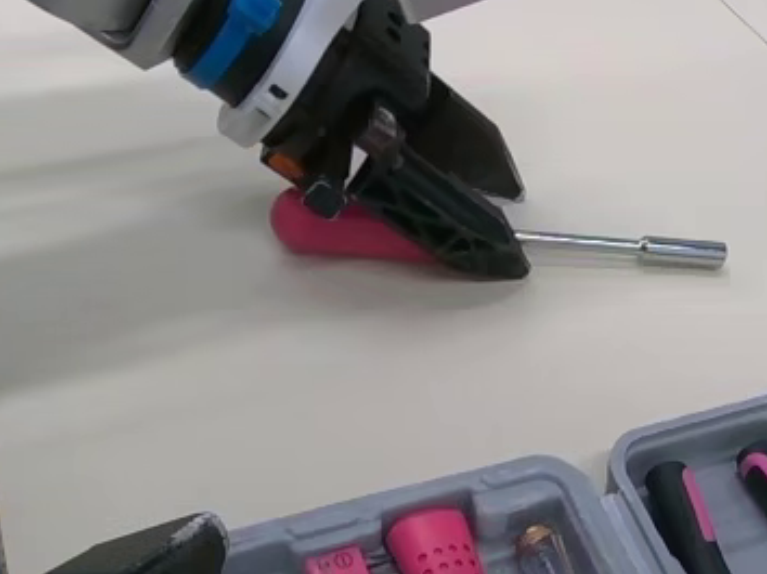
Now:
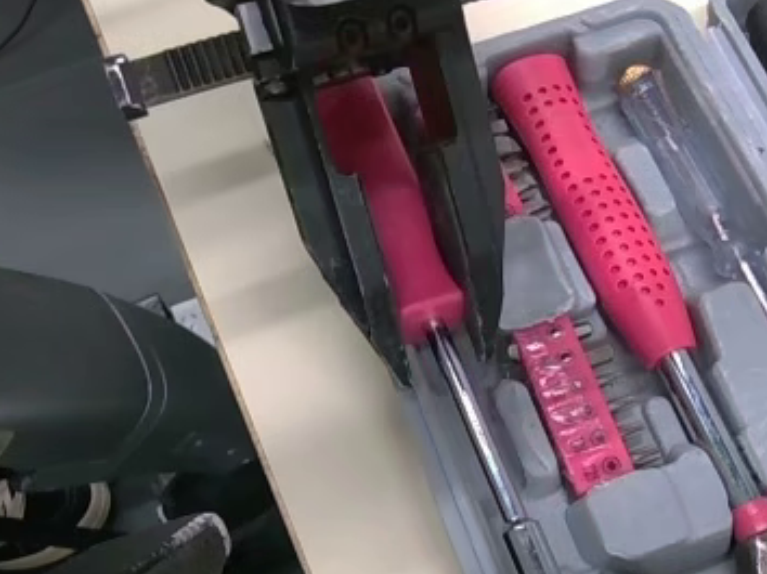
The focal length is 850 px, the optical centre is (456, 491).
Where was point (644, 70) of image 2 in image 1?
[544, 532]
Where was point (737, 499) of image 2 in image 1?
out of view
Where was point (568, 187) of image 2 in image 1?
out of view
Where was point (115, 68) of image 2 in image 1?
moved
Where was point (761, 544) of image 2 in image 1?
out of view
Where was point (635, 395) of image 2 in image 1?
out of view
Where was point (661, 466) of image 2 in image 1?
out of view
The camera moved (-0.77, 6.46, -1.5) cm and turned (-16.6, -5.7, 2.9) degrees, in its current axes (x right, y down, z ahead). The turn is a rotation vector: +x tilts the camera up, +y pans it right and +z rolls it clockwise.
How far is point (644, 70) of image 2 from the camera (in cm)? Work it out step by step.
Match in image 1: (544, 532)
Lens distortion: small
With the camera's turn undone = (544, 532) rotated by (16.6, 5.7, -2.9) degrees = (631, 273)
Shift in y = 273 - 70 = 203 px
Pixels from centre = 273 - 491 = -218 px
Depth = (focal length × move down - pixels from centre × move ahead) / shift = (850 × 6.46 - (-218) × (-1.5)) / 203 = (5491 - 327) / 203 = 5164 / 203 = 25.4 cm
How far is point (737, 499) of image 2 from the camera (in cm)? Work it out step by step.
Match in image 1: out of view, so can't triangulate
Depth ≈ 21.0 cm
